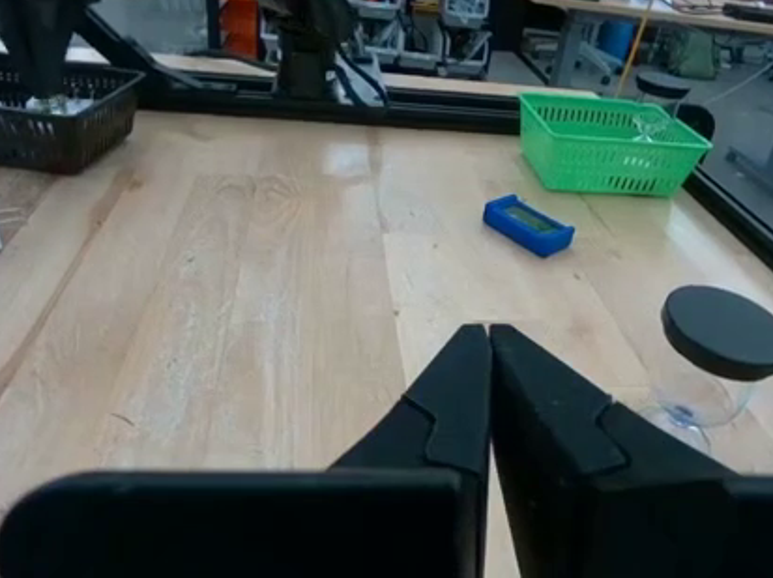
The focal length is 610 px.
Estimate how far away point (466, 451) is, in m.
0.062
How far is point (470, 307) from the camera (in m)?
0.379
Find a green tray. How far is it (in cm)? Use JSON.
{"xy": [603, 144], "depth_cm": 51.3}
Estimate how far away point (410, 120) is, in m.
0.623
